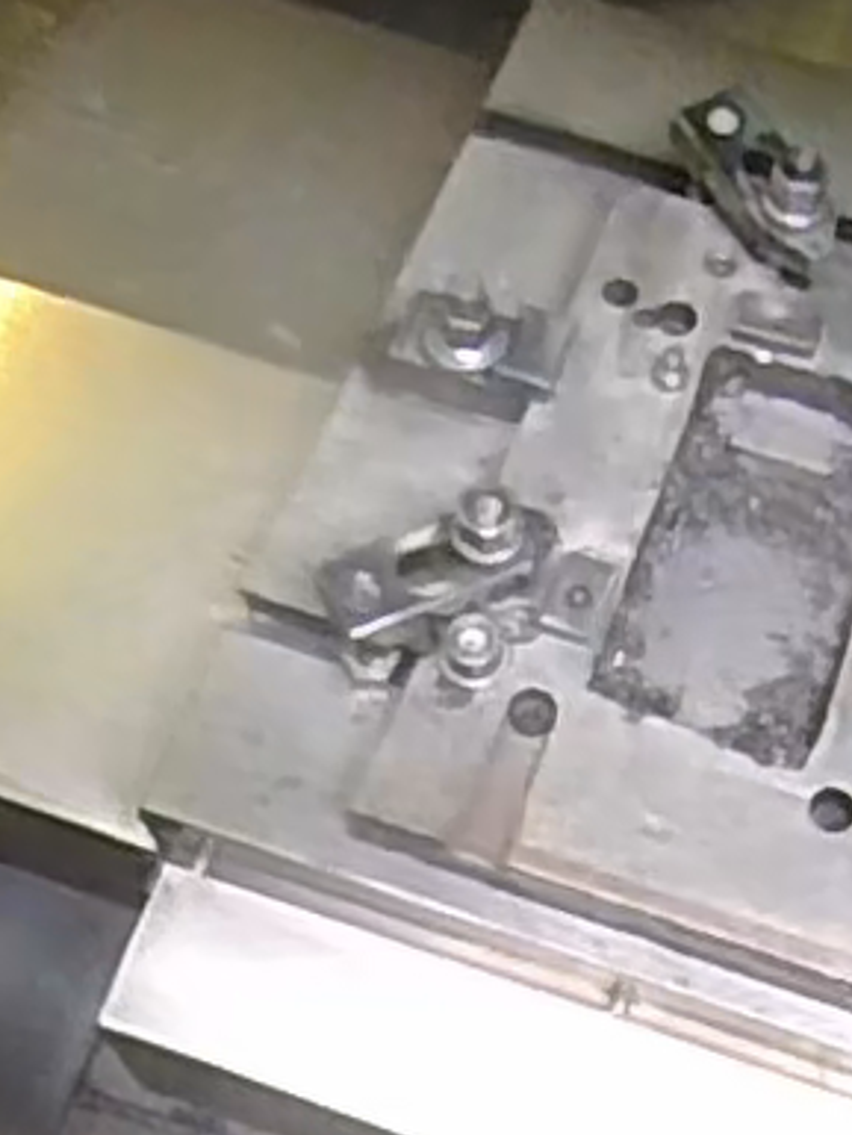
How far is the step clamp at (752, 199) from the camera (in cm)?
84.1
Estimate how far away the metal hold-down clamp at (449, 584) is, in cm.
75.6
